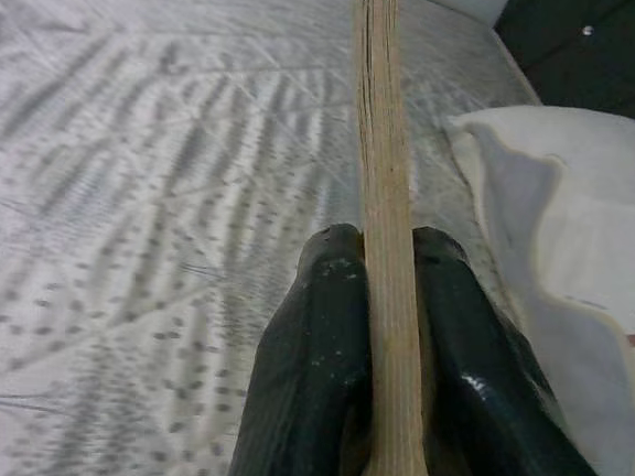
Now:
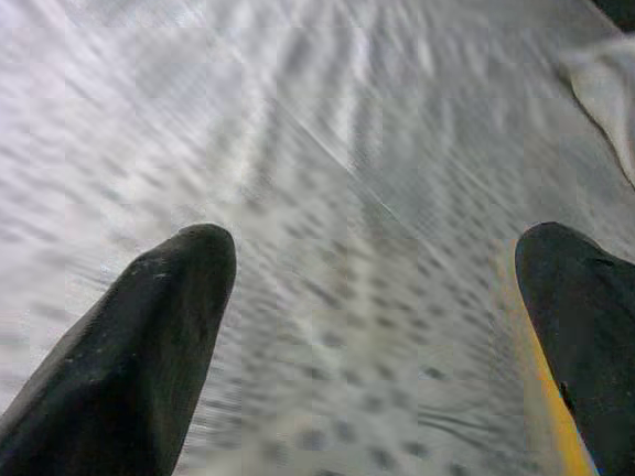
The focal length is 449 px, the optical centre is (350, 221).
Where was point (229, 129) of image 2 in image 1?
[115, 239]
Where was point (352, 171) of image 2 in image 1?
[220, 269]
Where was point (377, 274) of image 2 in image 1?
[224, 366]
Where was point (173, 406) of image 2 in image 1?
on the gripper
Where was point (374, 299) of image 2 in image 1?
[217, 388]
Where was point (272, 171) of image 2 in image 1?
[147, 278]
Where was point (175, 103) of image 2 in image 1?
[69, 218]
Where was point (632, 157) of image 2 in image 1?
[484, 220]
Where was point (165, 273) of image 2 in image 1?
on the gripper
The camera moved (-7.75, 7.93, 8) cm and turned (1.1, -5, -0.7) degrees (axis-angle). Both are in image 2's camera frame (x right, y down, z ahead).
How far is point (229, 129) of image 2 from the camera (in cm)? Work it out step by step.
In image 1: (115, 239)
Lens distortion: small
Without the rotation = (115, 239) rotated by (-1.1, 5, 0.7) degrees = (162, 244)
Parallax in y = 244 - 129 = 115 px
Pixels from centre = 244 - 221 = 23 px
Depth = (focal length · move down - pixels from centre · move ahead) / parallax = (449 · 7.93 - 23 · 8) / 115 = (3560.57 - 184) / 115 = 3376.57 / 115 = 29.4 cm
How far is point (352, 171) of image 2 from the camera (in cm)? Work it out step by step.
In image 1: (220, 269)
Lens distortion: small
Without the rotation = (220, 269) rotated by (-1.1, 5, 0.7) degrees = (261, 275)
Parallax in y = 275 - 171 = 104 px
Pixels from centre = 275 - 221 = 54 px
Depth = (focal length · move down - pixels from centre · move ahead) / parallax = (449 · 7.93 - 54 · 8) / 104 = (3560.57 - 432) / 104 = 3128.57 / 104 = 30.1 cm
